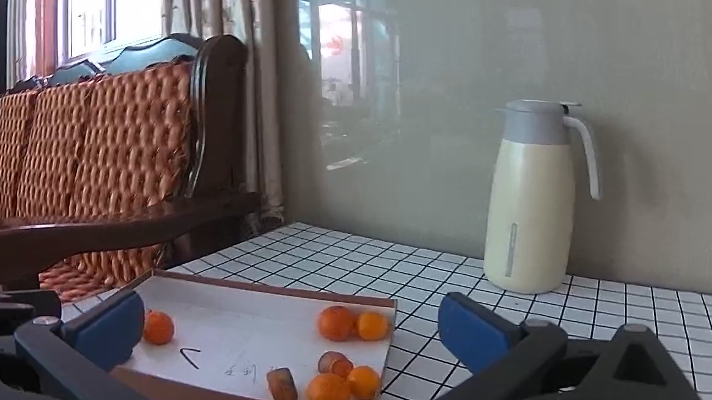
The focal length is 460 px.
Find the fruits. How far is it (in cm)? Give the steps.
Position in the image: (334, 391)
Opposite edges: (305, 390), (351, 394)
Apparent size = √((351 − 305)² + (394 − 390)²) = 46 px
Real size ≈ 4.0 cm
Distance from the camera = focal length × real size / apparent size = 460 × 4.0 / 46 = 40.0 cm
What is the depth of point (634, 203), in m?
0.574
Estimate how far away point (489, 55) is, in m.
0.695
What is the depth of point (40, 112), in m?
1.444
